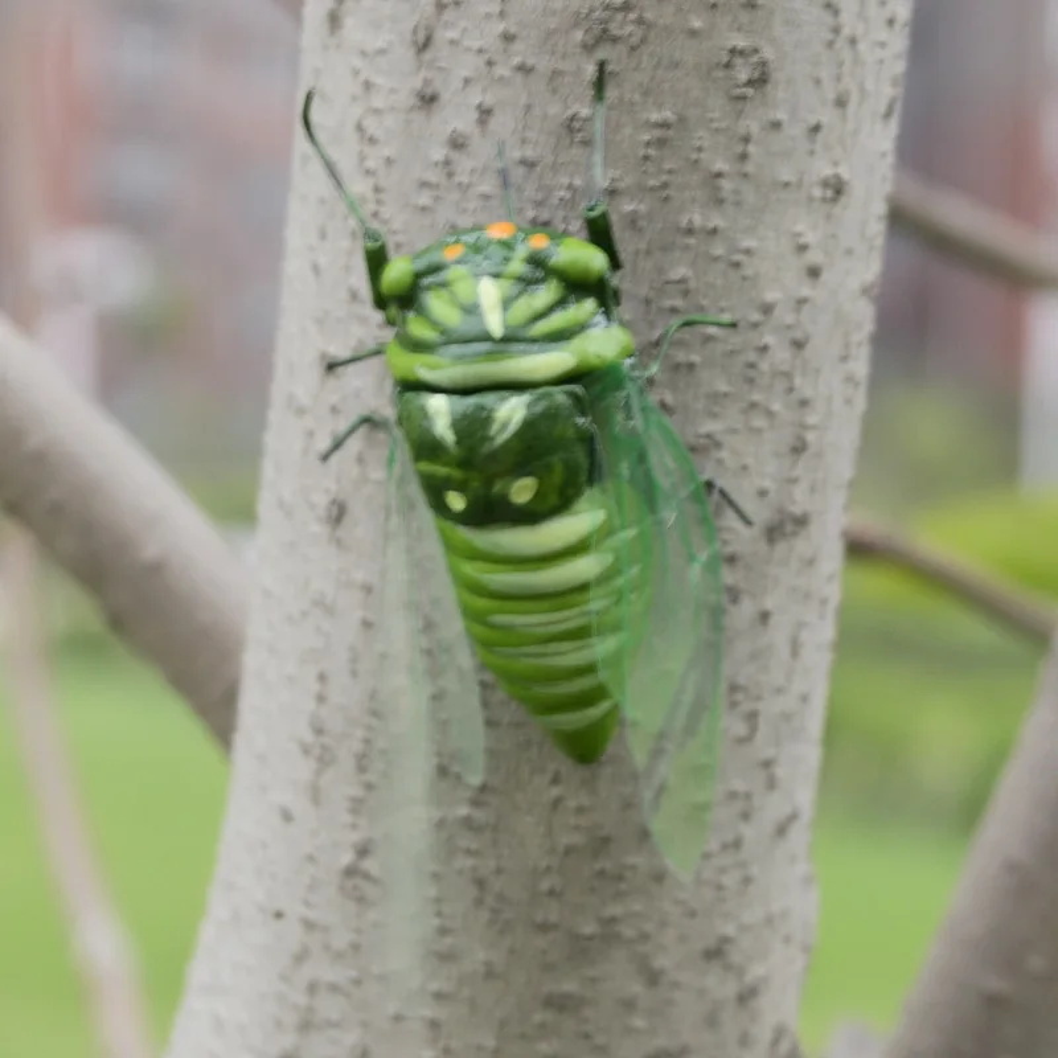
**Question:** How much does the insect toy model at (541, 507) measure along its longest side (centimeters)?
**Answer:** 8.3 cm

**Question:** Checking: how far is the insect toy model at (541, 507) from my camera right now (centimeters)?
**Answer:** 20.7 cm

